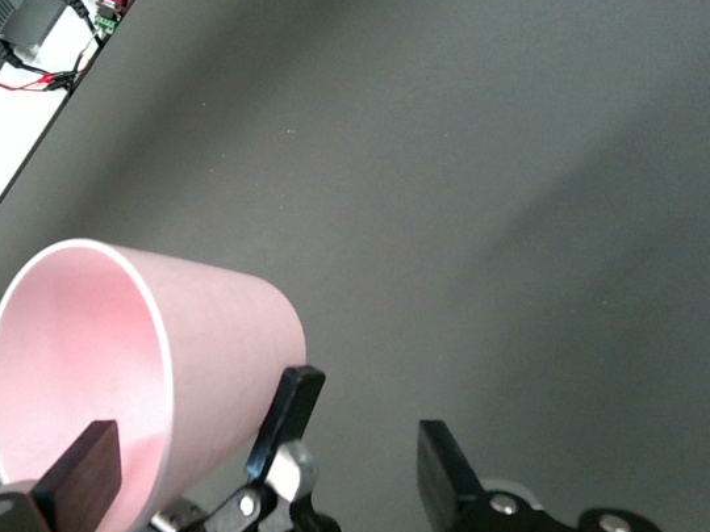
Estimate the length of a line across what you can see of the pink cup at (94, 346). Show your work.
Real size ~ 8.7 cm
Opposite edges: (15, 279), (223, 457)
Apparent size = sqrt((223 - 15)**2 + (457 - 279)**2) = 274 px
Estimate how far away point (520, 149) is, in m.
0.476
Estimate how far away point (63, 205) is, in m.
0.643
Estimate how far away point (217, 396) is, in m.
0.147
